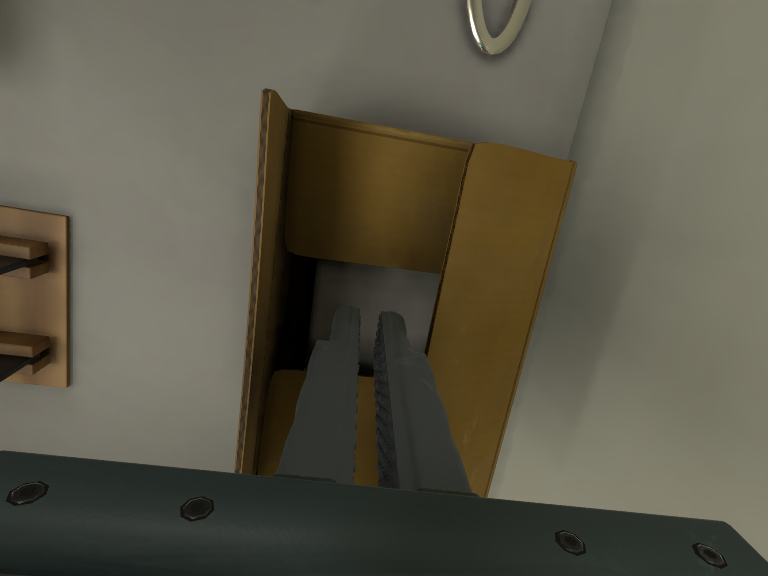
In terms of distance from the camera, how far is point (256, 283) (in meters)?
0.130

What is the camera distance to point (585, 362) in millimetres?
275

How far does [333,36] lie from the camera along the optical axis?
10.24 inches

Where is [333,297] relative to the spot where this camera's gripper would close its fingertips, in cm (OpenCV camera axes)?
(-1.9, -1.6, 2.9)

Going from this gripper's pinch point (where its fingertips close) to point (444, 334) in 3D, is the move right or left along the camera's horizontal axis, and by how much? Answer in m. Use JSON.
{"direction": "right", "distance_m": 0.034}

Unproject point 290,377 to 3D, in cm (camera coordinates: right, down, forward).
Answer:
(-4.8, 4.6, 22.3)

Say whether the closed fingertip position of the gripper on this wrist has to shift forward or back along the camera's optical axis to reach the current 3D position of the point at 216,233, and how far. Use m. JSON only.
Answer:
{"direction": "forward", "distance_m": 0.077}

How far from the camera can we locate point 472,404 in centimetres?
20.8

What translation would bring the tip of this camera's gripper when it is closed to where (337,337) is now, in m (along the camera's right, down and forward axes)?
(-0.009, -0.002, -0.043)

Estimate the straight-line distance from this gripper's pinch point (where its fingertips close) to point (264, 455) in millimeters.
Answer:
87

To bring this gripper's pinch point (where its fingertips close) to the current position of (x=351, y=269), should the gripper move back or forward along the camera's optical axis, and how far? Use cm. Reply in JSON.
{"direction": "forward", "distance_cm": 2.6}

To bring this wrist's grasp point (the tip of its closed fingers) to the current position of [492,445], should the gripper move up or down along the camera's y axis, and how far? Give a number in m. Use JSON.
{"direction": "down", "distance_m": 0.062}

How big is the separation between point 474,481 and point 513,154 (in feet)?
0.544

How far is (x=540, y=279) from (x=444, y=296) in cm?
5.8

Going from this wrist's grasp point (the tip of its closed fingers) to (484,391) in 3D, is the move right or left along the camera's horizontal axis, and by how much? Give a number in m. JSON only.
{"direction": "right", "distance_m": 0.057}

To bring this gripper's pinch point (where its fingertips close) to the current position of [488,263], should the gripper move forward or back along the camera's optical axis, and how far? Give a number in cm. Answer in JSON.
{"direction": "back", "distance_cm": 2.3}

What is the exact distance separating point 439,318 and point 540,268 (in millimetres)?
60

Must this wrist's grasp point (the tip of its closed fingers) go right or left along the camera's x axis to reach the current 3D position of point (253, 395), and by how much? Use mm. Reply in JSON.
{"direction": "left", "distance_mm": 40}

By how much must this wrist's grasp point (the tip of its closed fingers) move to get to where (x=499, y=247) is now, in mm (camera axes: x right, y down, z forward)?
(58, -39, -23)

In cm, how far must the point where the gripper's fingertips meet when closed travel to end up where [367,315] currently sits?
3.4
